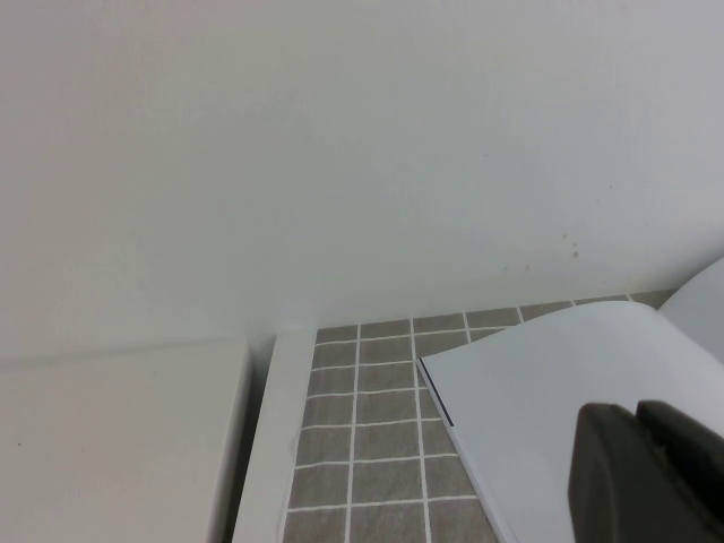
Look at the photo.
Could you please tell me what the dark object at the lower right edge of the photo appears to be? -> Part of the gripper
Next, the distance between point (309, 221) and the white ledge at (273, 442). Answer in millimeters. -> Around 182 mm
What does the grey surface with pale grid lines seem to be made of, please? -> Tiles with pale grout
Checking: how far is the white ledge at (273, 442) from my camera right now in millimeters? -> Around 503 mm
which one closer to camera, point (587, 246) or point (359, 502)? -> Point (359, 502)
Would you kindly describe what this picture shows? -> A grey tiled surface with pale lines sits against a plain white wall, with a white block-like surface on the left, a flat white sheet-like object on the right, and part of a dark gripper at the lower right.
